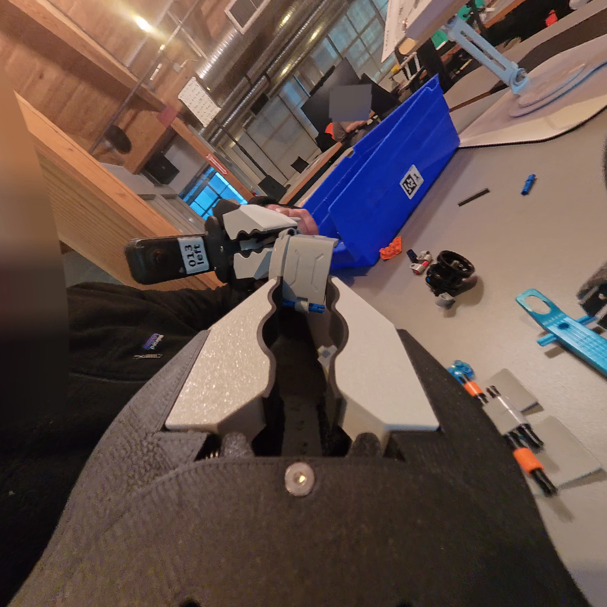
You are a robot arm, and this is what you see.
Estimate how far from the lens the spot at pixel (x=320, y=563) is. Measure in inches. 1.6 inches.
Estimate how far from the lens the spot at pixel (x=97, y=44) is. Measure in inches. 115.2 inches.
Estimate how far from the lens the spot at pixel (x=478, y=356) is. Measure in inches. 6.7 inches.
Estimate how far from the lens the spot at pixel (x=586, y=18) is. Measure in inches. 15.2 inches.
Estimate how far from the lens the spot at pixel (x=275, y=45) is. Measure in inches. 182.4 inches.
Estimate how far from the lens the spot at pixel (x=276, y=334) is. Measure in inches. 4.2 inches.
